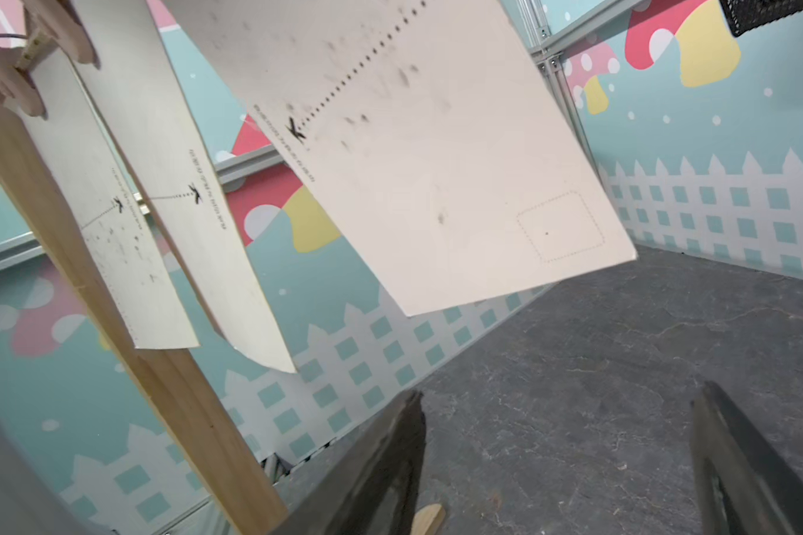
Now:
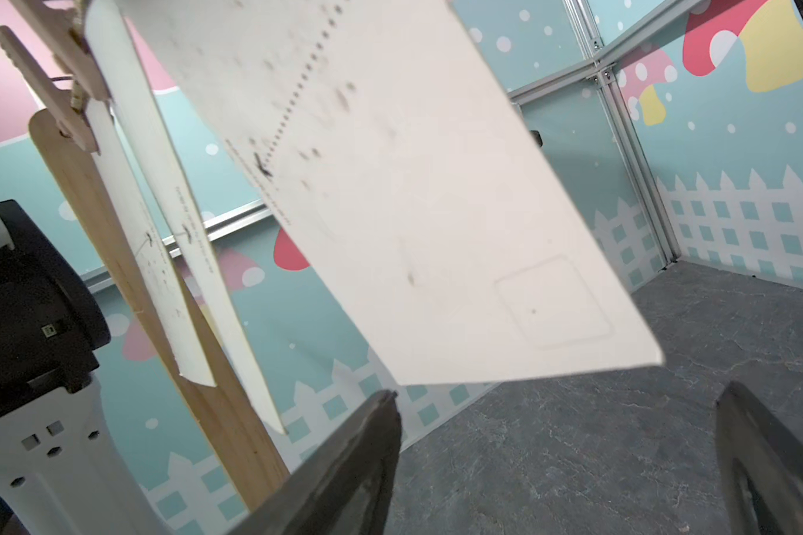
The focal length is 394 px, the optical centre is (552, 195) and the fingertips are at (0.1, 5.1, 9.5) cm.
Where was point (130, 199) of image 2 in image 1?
[93, 164]
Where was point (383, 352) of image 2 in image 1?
[395, 288]
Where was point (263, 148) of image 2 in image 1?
[302, 113]
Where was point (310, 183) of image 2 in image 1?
[350, 143]
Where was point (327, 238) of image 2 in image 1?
[357, 190]
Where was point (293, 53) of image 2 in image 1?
[361, 39]
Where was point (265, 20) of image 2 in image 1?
[337, 11]
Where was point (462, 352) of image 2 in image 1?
[478, 273]
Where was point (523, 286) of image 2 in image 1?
[539, 216]
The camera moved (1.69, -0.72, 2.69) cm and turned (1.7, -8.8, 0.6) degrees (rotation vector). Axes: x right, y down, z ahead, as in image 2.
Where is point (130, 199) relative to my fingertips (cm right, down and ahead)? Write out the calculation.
In image 1: (93, 164)
Lens distortion: small
Without the rotation = (93, 164) rotated by (-1.7, 8.8, -0.6) degrees = (215, 183)
Shift in x = 215 − 130 = 85 px
Pixels from centre = 215 − 552 = -337 px
Depth = (focal length × move right − pixels from centre × move ahead) ÷ shift = (394 × 1.69 − (-337) × 2.69) ÷ 85 = (665.86 − (-906.53)) ÷ 85 = 1572.39 ÷ 85 = 18.5 cm
Right of the camera = (x − centre x) × depth ÷ focal length = (130 − 552) × 18.5 ÷ 394 = -19.8 cm
Down from the camera = (y − centre y) × depth ÷ focal length = (199 − 195) × 18.5 ÷ 394 = 0.2 cm
Offset = (right, down, depth) − fingertips = (-19.8, 0.2, 18.5) − (0.1, 5.1, 9.5) = (-19.9, -4.9, 9.0) cm
Would closing now pinch that exact spot? no
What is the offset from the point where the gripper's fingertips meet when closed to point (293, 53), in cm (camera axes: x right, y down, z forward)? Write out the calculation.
In image 1: (361, 39)
Lens distortion: small
Without the rotation = (361, 39) rotated by (-1.7, 8.8, -0.6) degrees = (431, 63)
Shift in x = 431 − 293 = 138 px
Pixels from centre = 431 − 552 = -121 px
Depth = (focal length × move right − pixels from centre × move ahead) ÷ shift = (394 × 1.69 − (-121) × 2.69) ÷ 138 = (665.86 − (-325.49)) ÷ 138 = 991.35 ÷ 138 = 7.2 cm
Right of the camera ≈ -4.7 cm
Down from the camera ≈ -2.4 cm
Offset = (right, down, depth) − fingertips = (-4.7, -2.4, 7.2) − (0.1, 5.1, 9.5) = (-4.8, -7.5, -2.3) cm
Would closing now pinch that exact spot? no
